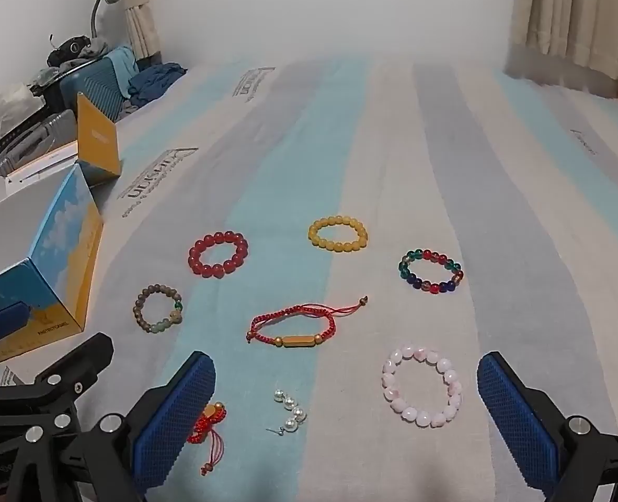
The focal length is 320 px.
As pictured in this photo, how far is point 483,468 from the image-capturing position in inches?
6.95

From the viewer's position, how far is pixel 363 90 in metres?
0.841

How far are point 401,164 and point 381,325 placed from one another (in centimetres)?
32.8

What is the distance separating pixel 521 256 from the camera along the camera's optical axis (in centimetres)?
33.1

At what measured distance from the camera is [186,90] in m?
1.023

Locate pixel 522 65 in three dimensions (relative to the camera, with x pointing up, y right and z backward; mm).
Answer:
(755, 802, -906)

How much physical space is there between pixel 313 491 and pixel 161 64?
147.8 cm

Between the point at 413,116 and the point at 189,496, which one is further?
the point at 413,116

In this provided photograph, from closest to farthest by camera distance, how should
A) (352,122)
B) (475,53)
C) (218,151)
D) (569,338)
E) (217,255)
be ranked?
(569,338)
(217,255)
(218,151)
(352,122)
(475,53)

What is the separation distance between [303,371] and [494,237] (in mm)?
284

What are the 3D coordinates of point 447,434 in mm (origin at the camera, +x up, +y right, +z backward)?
(-143, 104, -204)

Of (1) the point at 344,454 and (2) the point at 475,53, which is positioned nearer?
(1) the point at 344,454

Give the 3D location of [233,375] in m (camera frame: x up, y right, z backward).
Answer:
(-0.109, -0.069, -0.267)

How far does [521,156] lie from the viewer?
0.539 meters

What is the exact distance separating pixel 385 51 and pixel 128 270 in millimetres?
1132

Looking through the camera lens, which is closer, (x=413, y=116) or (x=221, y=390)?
(x=221, y=390)

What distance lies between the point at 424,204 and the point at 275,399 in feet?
1.044

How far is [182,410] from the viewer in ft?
0.276

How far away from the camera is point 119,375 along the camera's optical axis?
0.268m

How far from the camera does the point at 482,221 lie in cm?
38.6

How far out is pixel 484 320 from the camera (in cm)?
27.6

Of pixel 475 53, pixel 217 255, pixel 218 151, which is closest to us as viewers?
pixel 217 255

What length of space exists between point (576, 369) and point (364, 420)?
0.216 meters
